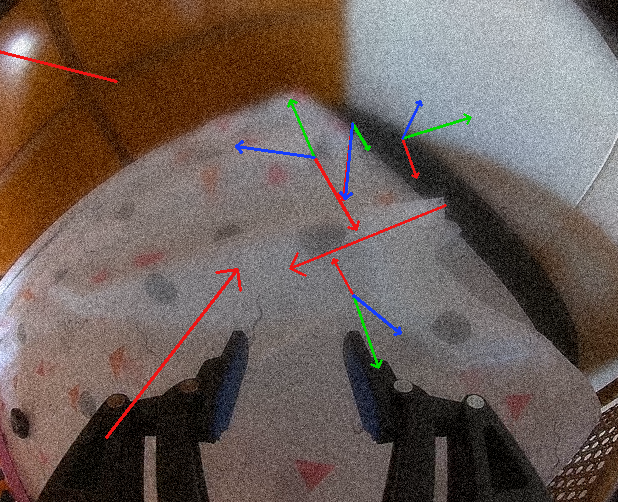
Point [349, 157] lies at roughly 284 millimeters from the camera.
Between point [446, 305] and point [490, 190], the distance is 209 millimeters.
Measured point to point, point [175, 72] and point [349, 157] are 254 millimeters apart.
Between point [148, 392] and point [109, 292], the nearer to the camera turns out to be point [148, 392].
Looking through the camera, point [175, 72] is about 239 millimeters away.
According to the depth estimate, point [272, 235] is 167 millimeters from the camera.
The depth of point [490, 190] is 257 millimeters.
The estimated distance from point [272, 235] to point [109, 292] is 167 millimeters.
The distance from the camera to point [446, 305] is 149 millimeters.
